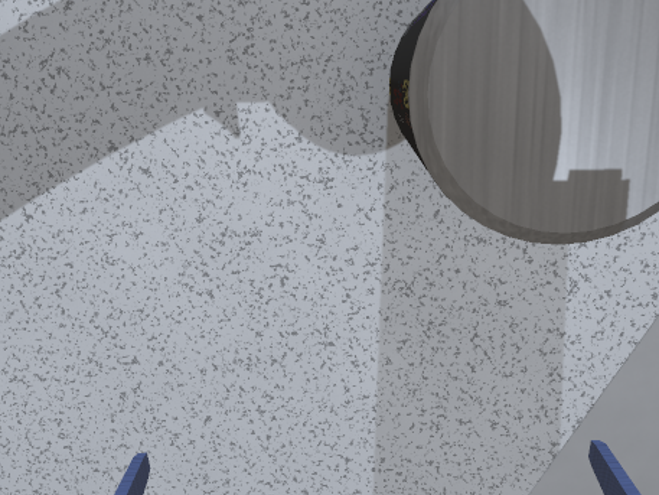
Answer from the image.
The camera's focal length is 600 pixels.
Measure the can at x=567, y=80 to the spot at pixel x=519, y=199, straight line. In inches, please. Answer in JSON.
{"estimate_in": 1.1}
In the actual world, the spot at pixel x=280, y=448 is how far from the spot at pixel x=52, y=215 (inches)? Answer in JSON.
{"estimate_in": 5.8}
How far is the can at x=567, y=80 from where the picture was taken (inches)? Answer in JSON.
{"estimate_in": 5.3}
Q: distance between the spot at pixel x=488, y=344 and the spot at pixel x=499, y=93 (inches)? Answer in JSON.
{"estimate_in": 6.3}
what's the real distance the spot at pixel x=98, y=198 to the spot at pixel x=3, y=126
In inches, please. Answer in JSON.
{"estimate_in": 1.9}
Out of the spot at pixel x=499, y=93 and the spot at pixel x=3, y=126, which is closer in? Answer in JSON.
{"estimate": "spot at pixel x=499, y=93"}
